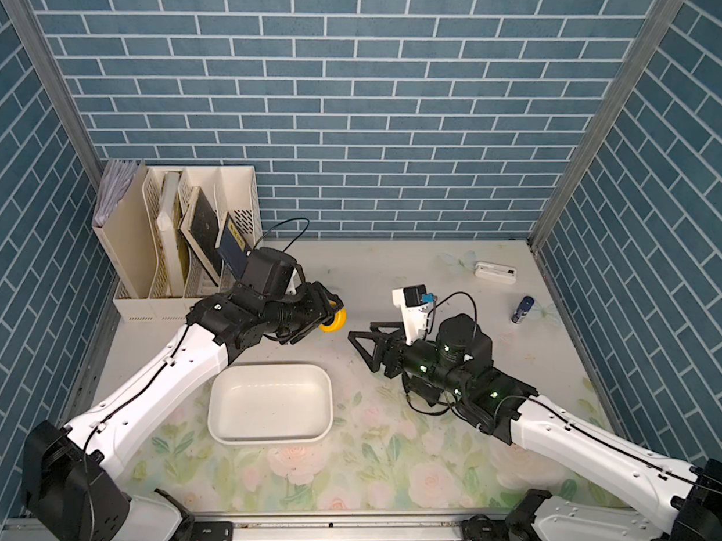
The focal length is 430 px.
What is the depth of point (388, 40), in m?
0.851
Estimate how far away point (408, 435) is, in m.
0.881
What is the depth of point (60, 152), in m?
0.953
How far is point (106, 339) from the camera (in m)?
1.054
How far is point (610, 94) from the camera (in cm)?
92.7
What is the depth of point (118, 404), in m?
0.449
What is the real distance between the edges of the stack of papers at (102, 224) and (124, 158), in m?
0.202
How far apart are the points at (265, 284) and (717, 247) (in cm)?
75.3
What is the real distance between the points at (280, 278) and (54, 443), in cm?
31.4
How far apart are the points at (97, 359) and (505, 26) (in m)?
1.143
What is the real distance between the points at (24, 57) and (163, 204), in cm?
37.4
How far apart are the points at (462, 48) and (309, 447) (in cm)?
86.5
